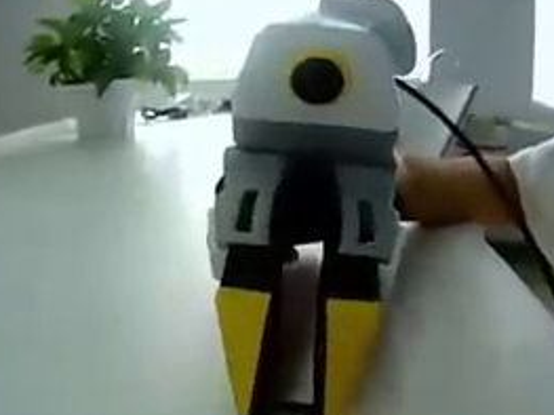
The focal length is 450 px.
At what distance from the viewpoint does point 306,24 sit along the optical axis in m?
0.176

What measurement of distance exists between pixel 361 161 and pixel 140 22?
2.769 ft

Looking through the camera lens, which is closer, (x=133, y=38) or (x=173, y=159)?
(x=173, y=159)

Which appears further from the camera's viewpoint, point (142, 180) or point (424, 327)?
point (142, 180)

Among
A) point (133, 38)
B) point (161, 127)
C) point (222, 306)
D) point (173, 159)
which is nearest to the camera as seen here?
point (222, 306)

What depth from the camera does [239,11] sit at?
7.425 feet

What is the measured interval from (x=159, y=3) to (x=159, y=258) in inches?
31.67

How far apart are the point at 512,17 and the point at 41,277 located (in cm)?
259.7

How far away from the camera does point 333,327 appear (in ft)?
0.492

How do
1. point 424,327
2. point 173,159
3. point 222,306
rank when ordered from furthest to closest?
point 173,159 > point 424,327 > point 222,306

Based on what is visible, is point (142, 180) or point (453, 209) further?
point (142, 180)

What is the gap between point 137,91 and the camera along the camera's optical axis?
935 mm

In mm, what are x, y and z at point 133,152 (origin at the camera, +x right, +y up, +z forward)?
(-226, 91, 683)

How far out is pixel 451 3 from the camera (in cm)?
210.5

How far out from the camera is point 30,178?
0.524 m

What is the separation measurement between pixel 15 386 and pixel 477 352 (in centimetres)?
19.8

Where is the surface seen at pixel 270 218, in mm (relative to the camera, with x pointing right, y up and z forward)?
(-3, -4, 184)

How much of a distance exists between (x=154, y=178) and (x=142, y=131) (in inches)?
20.23

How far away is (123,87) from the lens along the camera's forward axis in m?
0.883

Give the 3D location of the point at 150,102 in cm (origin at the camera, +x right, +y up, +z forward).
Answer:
(-43.1, 37.3, 147.9)

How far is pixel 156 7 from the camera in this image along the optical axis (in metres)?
0.896

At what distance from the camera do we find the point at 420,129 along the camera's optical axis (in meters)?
1.206

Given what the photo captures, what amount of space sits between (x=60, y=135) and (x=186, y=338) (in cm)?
95.2
